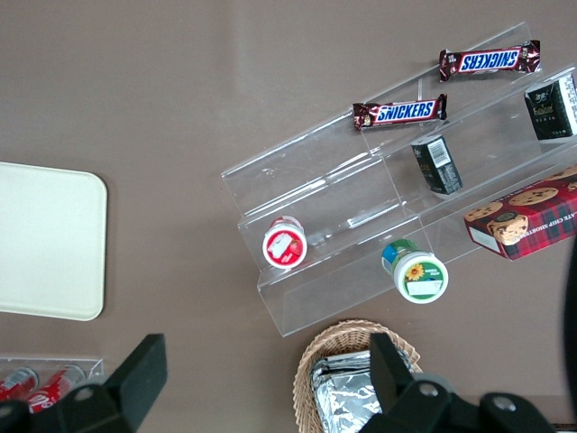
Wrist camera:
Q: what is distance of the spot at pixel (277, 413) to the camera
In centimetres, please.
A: Looks like 64.4 centimetres.
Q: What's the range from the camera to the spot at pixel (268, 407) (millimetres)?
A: Its depth is about 642 millimetres.
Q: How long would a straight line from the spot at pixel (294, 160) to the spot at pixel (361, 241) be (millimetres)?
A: Just about 169 millimetres.
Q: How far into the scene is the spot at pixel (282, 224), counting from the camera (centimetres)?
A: 41.8 centimetres.
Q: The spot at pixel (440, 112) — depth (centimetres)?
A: Somewhere near 49.9 centimetres.
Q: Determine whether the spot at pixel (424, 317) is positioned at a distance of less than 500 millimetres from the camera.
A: no
